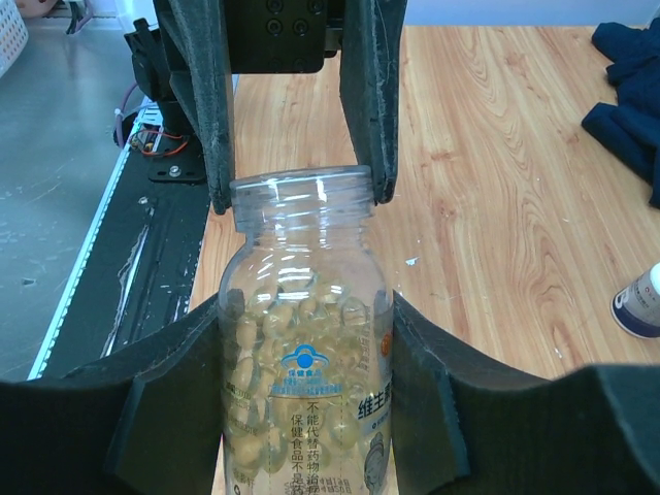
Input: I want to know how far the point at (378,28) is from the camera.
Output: Roughly 104 millimeters.
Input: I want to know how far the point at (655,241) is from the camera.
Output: Roughly 438 millimeters.
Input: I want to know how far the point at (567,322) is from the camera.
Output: Roughly 386 millimeters.
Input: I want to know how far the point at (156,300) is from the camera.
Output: Roughly 397 millimeters.
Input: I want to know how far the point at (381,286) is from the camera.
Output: Roughly 108 millimeters.
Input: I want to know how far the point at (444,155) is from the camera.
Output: Roughly 513 millimeters.
